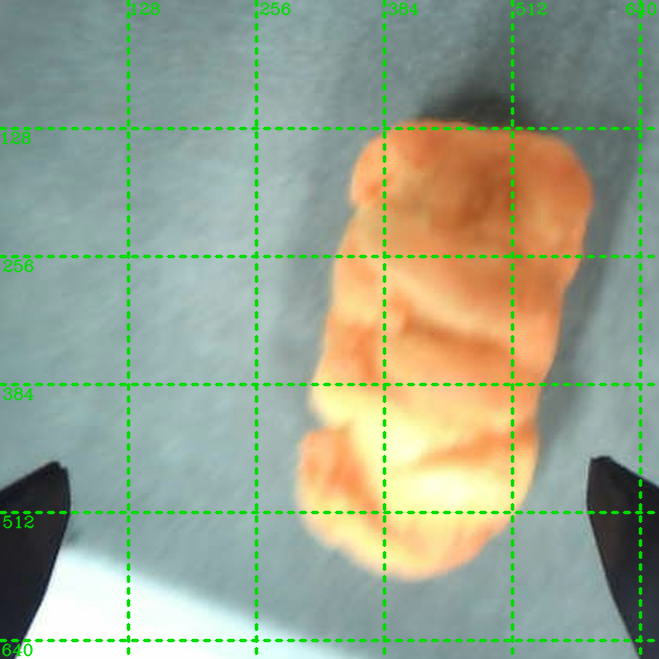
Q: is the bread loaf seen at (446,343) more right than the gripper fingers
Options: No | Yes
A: Yes
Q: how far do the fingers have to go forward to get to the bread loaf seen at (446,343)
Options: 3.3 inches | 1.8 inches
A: 1.8 inches
